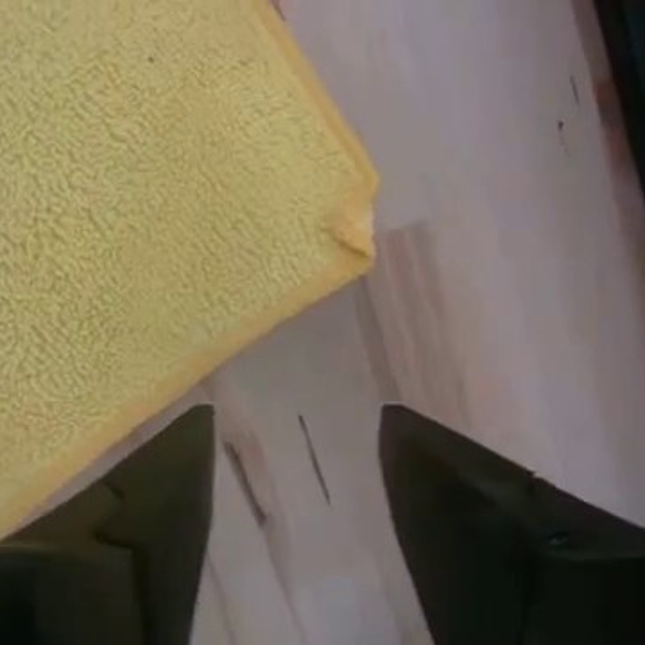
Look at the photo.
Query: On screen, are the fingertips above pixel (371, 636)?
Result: yes
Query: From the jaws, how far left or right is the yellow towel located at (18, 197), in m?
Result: left by 0.070 metres
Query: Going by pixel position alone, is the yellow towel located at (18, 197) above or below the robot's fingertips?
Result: above
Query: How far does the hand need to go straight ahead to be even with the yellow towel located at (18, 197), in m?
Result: 0.058 metres
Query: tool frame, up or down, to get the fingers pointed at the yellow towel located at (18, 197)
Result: up
